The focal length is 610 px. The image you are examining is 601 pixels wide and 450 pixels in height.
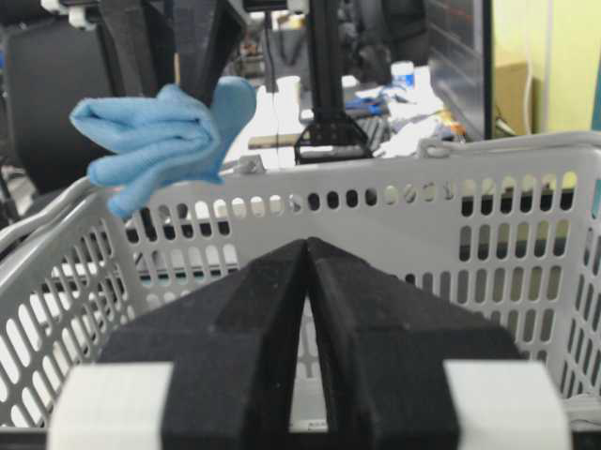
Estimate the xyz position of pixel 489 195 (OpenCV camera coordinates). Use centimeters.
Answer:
(13.0, -2.6, 41.0)

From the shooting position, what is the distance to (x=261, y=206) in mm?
436

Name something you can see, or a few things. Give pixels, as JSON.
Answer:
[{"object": "messy desk", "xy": [404, 107]}, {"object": "white cup", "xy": [288, 94]}, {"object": "yellow-green wall", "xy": [545, 56]}, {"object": "cardboard box", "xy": [512, 89]}, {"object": "grey slotted plastic basket", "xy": [526, 235]}, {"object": "dark monitor", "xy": [459, 56]}]

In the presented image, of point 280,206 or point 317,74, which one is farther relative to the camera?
point 317,74

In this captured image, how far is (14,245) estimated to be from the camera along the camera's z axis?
35.0 centimetres

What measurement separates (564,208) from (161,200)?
0.270 metres

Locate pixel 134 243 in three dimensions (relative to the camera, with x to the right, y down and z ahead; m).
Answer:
(-0.120, 0.007, 0.452)

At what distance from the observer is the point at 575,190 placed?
40.4cm

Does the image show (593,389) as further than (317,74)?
No

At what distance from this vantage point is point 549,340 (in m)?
0.439

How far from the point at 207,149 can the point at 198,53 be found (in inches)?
1.67

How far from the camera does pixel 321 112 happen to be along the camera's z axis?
82.8 cm

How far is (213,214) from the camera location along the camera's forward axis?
0.427m

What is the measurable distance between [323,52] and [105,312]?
0.485 metres

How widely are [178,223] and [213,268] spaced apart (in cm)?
5.3

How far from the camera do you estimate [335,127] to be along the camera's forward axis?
0.820 meters

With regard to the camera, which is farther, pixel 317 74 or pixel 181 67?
pixel 317 74

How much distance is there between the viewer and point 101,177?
30.3 centimetres
